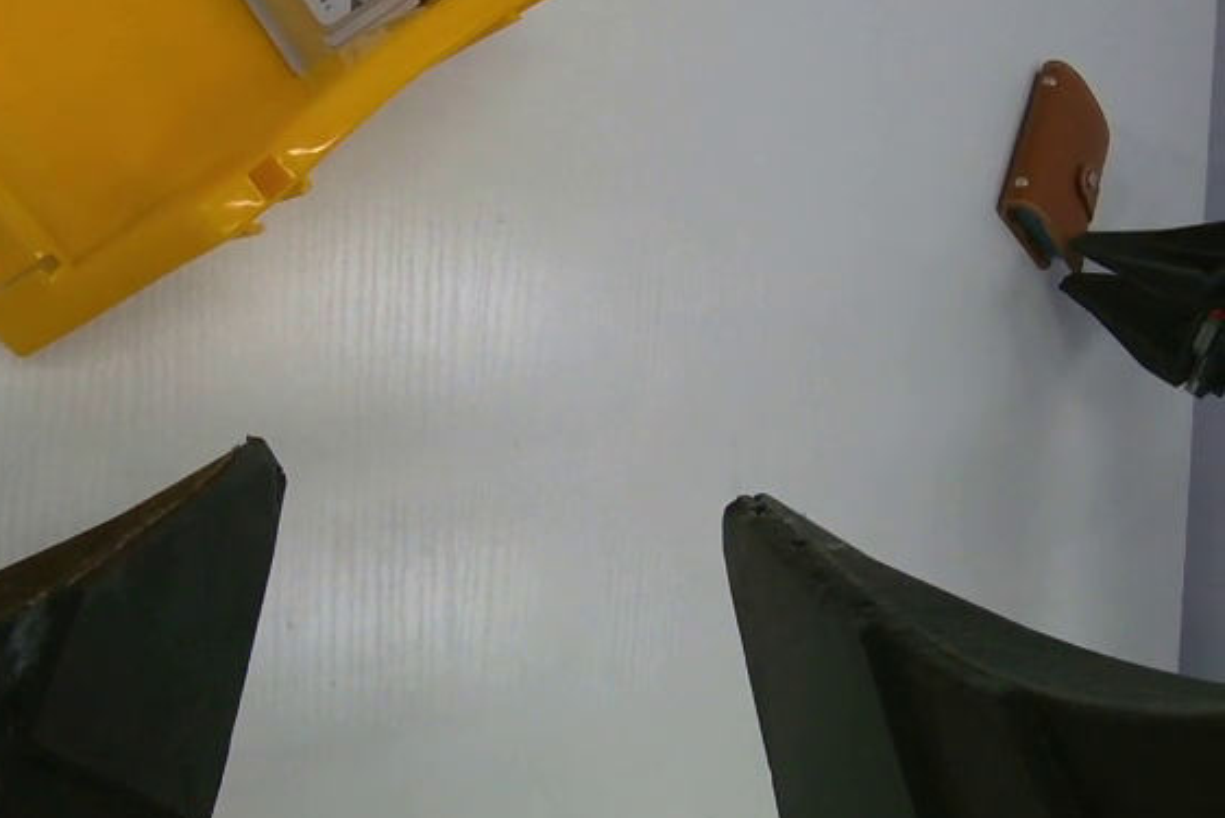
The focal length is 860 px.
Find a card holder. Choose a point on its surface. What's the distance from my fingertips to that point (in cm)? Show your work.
Where the fingertips would meet: pixel (496, 513), depth ≈ 14.9 cm
Card holder: pixel (1047, 203), depth ≈ 49.3 cm
Ahead = object depth − fingertip depth = 49.3 − 14.9 = 34.4 cm
Right of the fingertips ≈ 30.6 cm
Down from the fingertips ≈ -13.6 cm
Total distance = √(ahead² + right² + down²) = √(34.4² + 30.6² + (-13.6)²) = 48.0 cm
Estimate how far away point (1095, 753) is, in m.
0.05
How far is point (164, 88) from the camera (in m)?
0.23
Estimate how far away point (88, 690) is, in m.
0.09
